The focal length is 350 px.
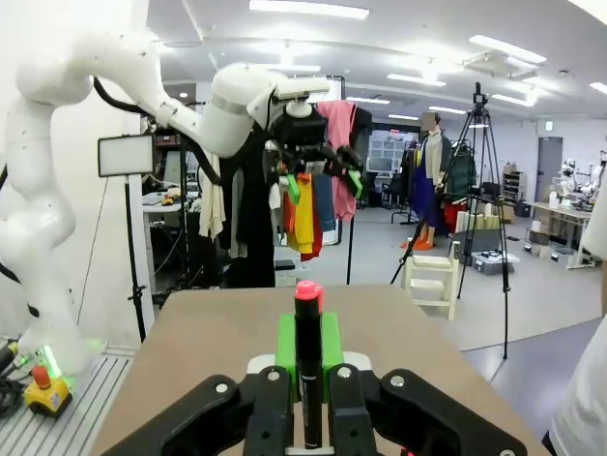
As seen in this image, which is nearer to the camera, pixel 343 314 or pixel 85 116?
pixel 343 314

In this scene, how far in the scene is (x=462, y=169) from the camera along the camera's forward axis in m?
4.010

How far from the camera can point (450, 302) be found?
2600 mm

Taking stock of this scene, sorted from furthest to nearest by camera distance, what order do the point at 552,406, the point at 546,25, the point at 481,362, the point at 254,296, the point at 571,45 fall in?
the point at 571,45 > the point at 546,25 > the point at 481,362 > the point at 552,406 > the point at 254,296

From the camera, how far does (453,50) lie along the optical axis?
149.71 inches

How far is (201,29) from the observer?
3.511 metres

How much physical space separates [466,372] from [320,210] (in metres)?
1.403

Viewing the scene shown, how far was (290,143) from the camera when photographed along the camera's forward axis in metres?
0.529

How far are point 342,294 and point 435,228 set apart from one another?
4.333m

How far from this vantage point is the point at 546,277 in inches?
136.29

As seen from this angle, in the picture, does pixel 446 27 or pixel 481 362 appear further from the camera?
pixel 446 27

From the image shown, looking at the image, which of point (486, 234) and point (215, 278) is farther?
point (486, 234)

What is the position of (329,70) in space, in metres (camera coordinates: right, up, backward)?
(0.397, 2.454, -5.104)

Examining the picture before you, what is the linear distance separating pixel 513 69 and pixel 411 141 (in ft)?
6.663

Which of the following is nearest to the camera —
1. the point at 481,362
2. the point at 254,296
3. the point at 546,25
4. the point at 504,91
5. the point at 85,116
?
the point at 254,296

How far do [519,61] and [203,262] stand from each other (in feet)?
14.958

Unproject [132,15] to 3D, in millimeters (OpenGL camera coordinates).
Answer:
(-839, 1051, -1372)

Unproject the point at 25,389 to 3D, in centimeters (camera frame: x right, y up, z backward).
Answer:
(-61.4, -35.0, -53.9)

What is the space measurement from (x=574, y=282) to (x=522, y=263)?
78.6 cm

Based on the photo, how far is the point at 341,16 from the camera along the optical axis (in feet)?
10.660

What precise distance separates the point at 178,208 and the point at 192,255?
19.38 inches

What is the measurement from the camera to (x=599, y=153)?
4.861 meters

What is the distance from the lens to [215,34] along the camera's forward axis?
3698 millimetres
